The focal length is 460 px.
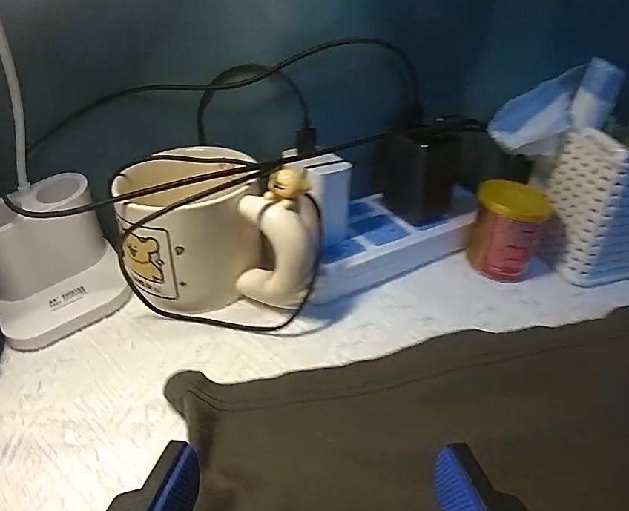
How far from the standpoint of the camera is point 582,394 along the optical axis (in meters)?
0.23

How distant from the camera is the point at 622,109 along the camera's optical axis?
328 mm

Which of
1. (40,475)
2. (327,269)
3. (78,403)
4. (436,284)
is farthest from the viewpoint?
(436,284)

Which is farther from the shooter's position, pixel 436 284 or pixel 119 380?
pixel 436 284

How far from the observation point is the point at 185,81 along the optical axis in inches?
11.33

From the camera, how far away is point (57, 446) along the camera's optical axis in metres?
0.20

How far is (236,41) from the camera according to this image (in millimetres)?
268

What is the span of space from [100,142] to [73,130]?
0.077 ft

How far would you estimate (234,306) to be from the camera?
11.56 inches

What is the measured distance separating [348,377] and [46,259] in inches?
8.57

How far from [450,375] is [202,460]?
141 mm

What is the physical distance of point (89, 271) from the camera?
0.30 meters

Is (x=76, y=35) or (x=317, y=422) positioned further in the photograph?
(x=76, y=35)

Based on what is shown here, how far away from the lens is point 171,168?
0.948 ft

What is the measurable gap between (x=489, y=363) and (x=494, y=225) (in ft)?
0.36

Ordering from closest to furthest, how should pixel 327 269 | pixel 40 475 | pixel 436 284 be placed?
1. pixel 40 475
2. pixel 327 269
3. pixel 436 284

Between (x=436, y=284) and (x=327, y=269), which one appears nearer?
(x=327, y=269)

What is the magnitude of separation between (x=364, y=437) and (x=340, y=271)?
11.7cm

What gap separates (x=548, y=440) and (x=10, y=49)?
1.287 feet

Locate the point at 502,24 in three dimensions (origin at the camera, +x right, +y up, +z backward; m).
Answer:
(0.135, 0.177, -0.287)

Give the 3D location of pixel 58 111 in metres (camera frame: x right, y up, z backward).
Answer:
(-0.177, 0.108, -0.275)

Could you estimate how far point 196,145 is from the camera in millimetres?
327

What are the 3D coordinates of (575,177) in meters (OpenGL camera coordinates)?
(0.198, 0.067, -0.306)
